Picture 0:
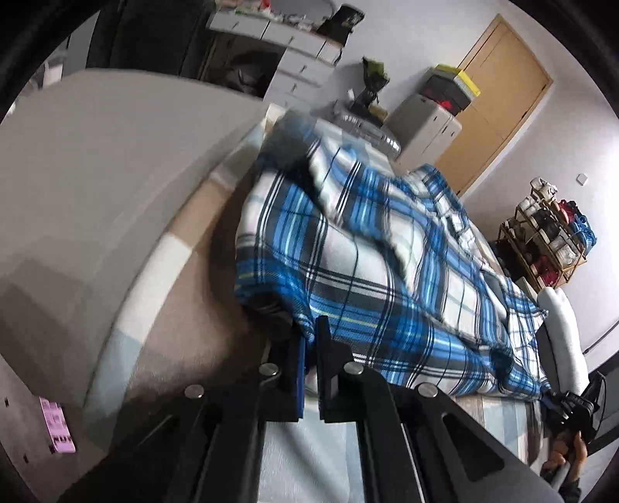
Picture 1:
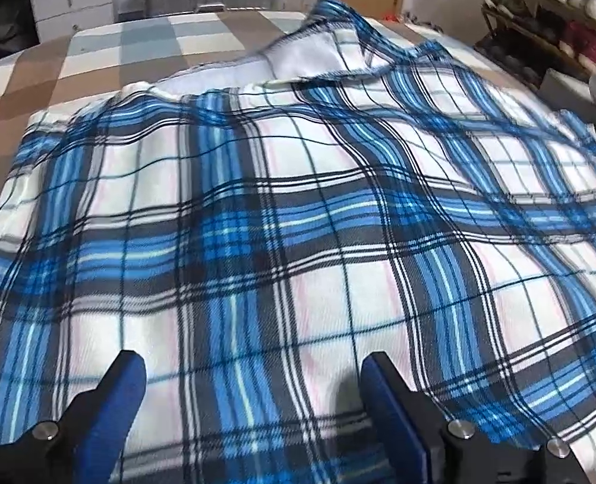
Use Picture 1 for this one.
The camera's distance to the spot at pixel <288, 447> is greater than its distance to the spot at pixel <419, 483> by 3.7 centimeters.
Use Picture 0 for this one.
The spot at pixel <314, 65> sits 105.7 centimeters from the camera.
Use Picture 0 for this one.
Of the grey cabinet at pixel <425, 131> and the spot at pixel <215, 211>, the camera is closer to the spot at pixel <215, 211>.
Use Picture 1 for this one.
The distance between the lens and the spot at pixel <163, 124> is 17.3 centimeters.
